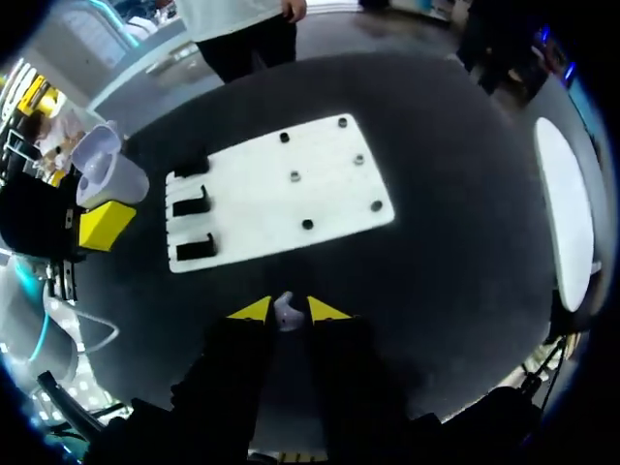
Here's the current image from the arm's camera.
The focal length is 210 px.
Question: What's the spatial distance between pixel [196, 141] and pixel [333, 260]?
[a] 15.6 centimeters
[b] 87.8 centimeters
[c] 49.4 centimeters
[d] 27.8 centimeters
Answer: d

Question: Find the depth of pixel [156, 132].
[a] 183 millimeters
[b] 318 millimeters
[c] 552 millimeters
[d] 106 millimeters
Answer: b

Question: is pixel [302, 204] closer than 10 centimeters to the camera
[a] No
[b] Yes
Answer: a

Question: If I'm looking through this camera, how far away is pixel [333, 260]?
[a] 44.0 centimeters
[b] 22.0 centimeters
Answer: b

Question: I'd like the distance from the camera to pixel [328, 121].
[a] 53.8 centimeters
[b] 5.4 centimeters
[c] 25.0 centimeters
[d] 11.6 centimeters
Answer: c

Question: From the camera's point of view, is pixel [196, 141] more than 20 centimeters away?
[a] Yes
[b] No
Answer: a

